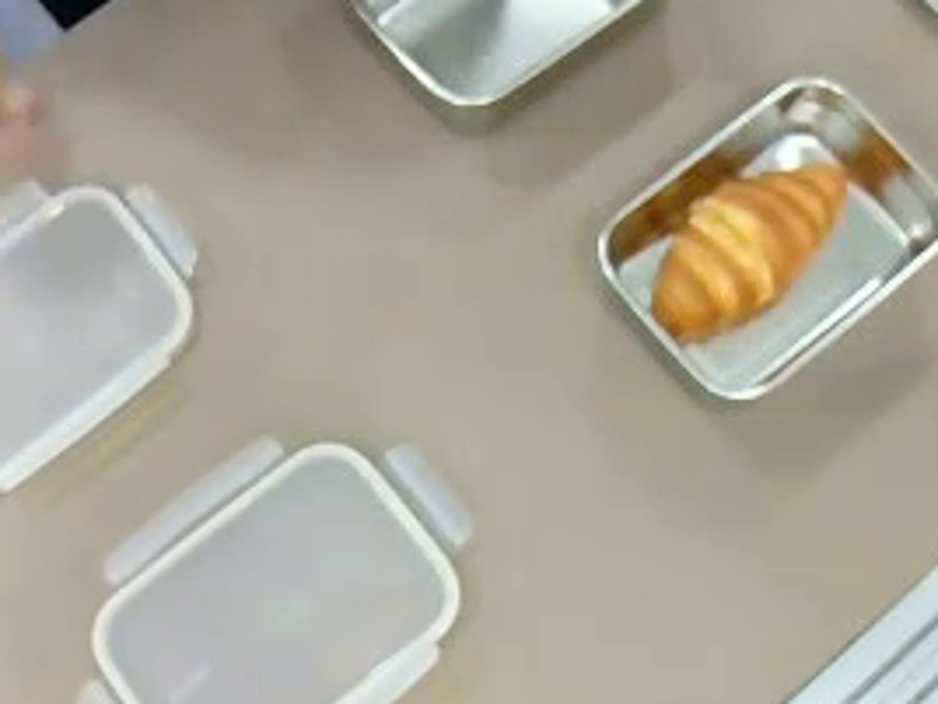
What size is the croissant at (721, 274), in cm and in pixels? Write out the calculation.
True span ≈ 12.4 cm
Edge pixels: (676, 338), (799, 168)
Apparent span = √((799 − 676)² + (338 − 168)²) = 210 px
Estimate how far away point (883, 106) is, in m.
0.753
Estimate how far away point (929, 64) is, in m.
0.760
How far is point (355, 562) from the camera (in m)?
0.693
